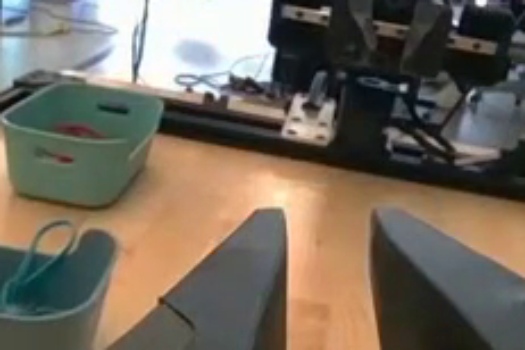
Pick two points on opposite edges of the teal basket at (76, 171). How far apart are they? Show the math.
True span ≈ 11.3 cm
Opposite edges: (5, 132), (147, 155)
Apparent span = sqrt((147 - 5)^2 + (155 - 132)^2) = 144 px
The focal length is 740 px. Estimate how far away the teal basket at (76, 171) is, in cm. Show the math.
Depth = focal length * true span / apparent span = 740 * 11.3 / 144 = 58.1 cm
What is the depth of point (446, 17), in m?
0.557
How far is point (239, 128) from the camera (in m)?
0.775
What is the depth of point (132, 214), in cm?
57.5
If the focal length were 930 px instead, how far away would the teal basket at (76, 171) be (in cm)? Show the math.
Depth = focal length * true span / apparent span = 930 * 11.3 / 144 = 73.0 cm
